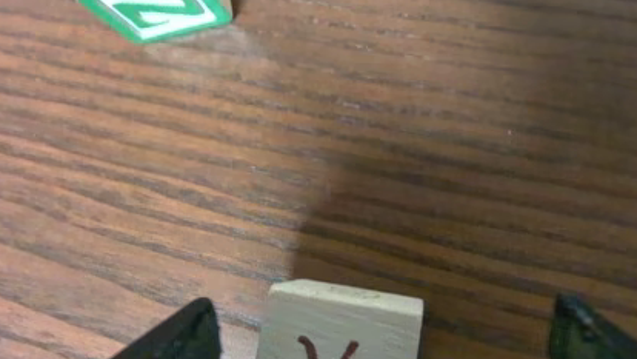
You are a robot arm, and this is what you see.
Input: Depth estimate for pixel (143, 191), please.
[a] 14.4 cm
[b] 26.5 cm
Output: [a] 14.4 cm
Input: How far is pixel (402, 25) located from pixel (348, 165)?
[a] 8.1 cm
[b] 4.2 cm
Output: [b] 4.2 cm
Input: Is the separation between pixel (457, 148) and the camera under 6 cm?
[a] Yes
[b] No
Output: [b] No
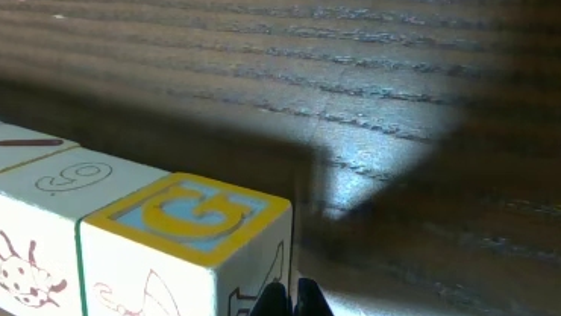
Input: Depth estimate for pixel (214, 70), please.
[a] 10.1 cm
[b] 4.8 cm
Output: [a] 10.1 cm
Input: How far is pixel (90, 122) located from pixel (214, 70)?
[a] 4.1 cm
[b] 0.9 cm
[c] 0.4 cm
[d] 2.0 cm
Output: [a] 4.1 cm
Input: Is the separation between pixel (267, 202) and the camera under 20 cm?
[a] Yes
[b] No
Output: [a] Yes
